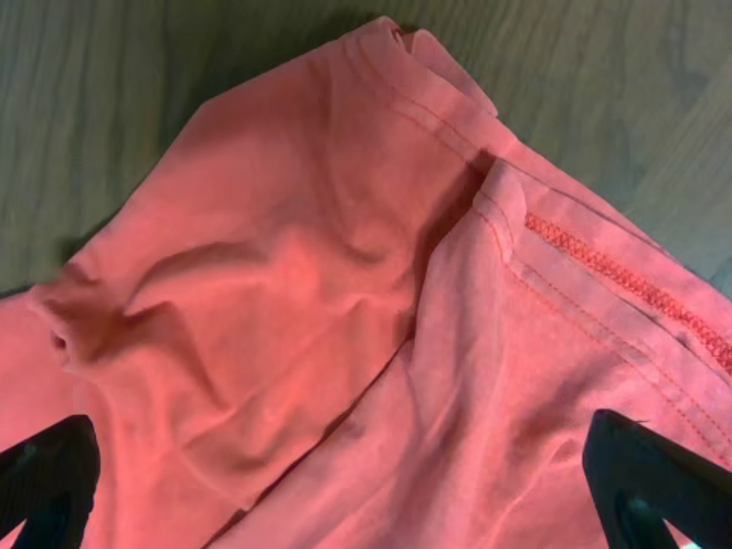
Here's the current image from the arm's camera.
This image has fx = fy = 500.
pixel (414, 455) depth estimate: 21.6 cm.
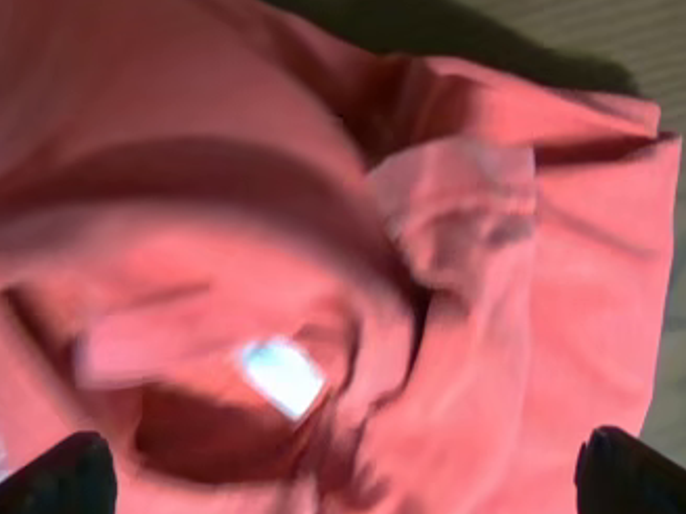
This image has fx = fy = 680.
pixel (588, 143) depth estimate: 22.1 cm.
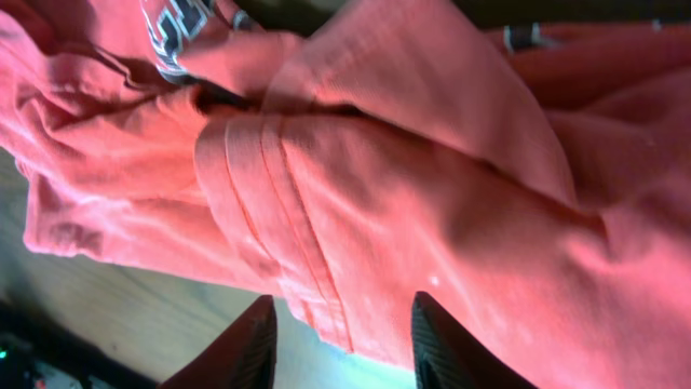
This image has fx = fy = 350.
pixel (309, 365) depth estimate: 24.2 cm.
